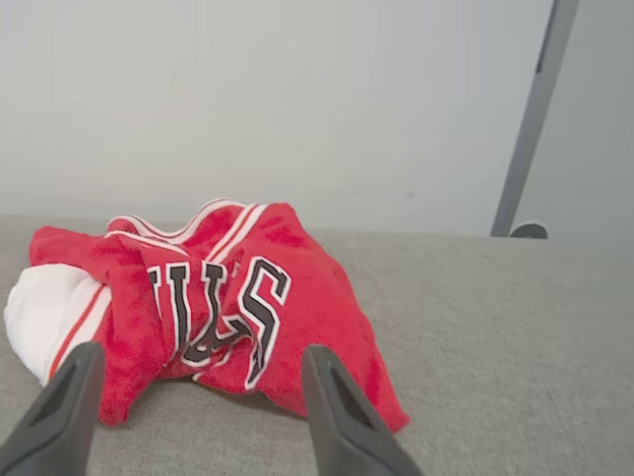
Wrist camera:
Prompt: Is the distance from the camera to pixel (294, 304) smaller than the distance from the camera to pixel (527, 347)? (Y/N)
Response: Y

Prompt: Is the distance from the camera to pixel (321, 64) smaller than the distance from the camera to pixel (325, 272)? (Y/N)
Response: N

Prompt: Is the distance from the camera to pixel (253, 337) smaller than the distance from the camera to pixel (207, 156)? (Y/N)
Response: Y

